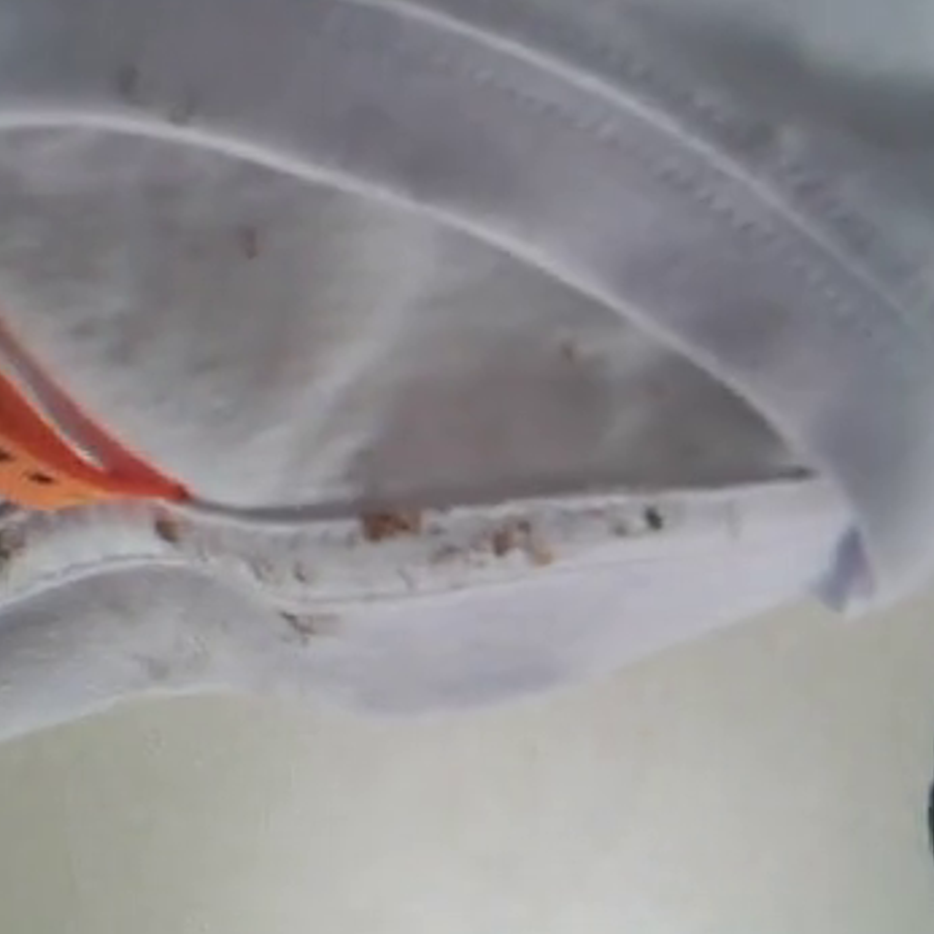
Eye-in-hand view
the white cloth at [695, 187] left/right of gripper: right
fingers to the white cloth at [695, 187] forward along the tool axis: 2 cm
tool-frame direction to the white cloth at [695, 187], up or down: up
